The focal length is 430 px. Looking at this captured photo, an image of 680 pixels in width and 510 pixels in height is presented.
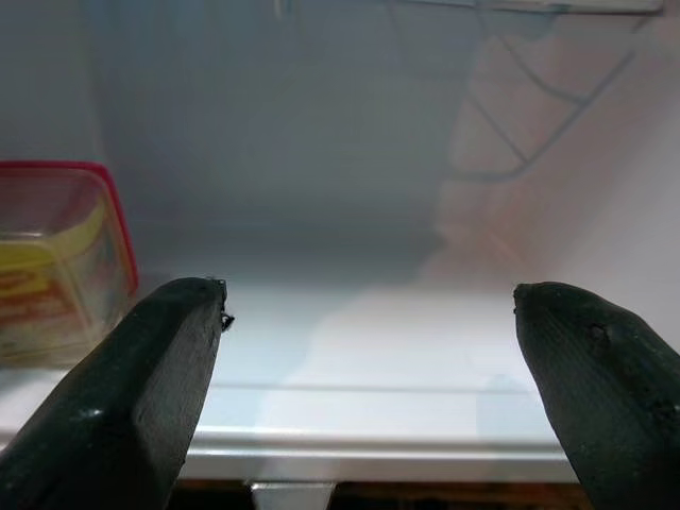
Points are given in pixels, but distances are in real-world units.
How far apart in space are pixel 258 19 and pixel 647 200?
258 mm

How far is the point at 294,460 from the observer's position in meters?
0.19

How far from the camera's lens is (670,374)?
61 millimetres

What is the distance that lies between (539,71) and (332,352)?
0.22m

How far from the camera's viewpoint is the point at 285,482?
19.9 cm

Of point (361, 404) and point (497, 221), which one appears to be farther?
point (497, 221)

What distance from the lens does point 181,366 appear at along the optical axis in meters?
0.07

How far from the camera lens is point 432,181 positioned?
35.4 cm

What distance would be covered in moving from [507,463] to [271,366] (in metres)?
0.12

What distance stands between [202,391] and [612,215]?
224 mm

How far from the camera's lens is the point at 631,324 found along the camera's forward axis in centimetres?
7.0

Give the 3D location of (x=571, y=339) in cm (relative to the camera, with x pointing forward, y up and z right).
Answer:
(7.6, -1.5, 4.1)

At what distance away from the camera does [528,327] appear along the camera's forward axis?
3.65 inches

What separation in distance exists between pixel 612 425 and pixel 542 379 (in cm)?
2.1

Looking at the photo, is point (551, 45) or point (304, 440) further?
point (551, 45)

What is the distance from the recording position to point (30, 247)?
18.7 cm

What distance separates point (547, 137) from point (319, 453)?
0.24m

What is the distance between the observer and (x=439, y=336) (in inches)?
10.11

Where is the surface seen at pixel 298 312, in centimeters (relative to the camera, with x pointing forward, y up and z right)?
(27.1, -3.8, -2.6)

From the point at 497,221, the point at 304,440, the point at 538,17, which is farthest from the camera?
the point at 497,221

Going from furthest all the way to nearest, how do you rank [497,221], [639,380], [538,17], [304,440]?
[497,221] > [538,17] > [304,440] > [639,380]

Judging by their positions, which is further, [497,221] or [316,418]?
[497,221]

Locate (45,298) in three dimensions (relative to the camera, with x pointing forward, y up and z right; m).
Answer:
(0.202, -0.021, -0.139)
